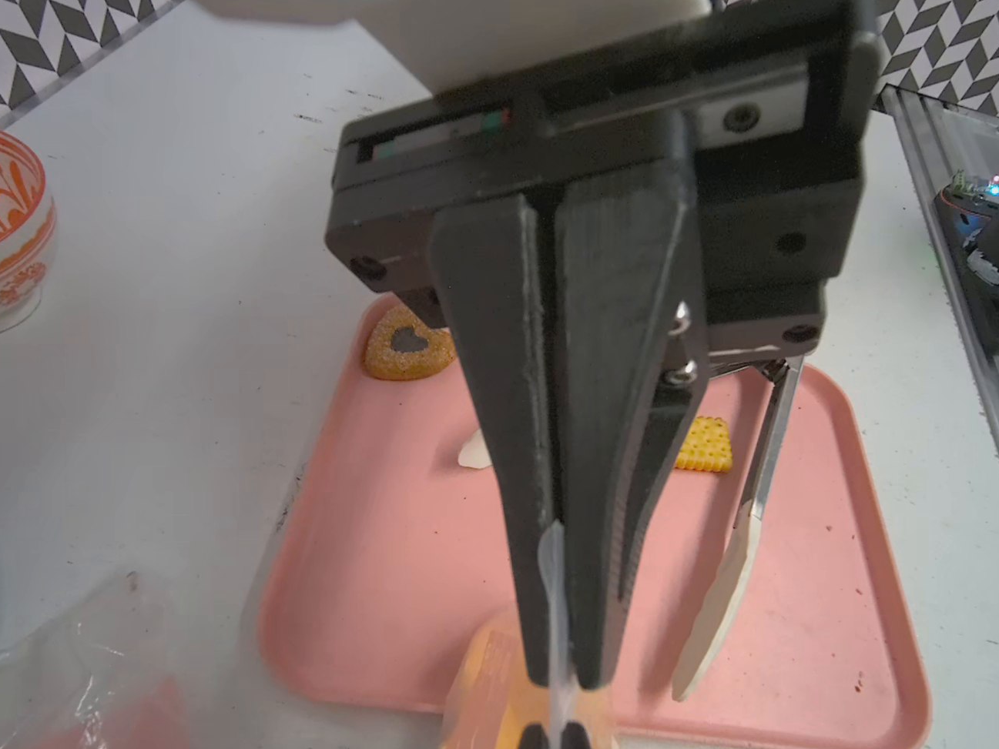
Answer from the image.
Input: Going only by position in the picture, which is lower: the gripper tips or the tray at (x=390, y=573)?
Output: The gripper tips.
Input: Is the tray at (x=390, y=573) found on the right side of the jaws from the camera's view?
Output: No.
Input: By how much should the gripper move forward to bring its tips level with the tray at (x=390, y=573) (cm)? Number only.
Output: 12.7
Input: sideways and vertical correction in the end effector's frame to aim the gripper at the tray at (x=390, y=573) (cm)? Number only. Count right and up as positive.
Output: [-6.2, -7.5]
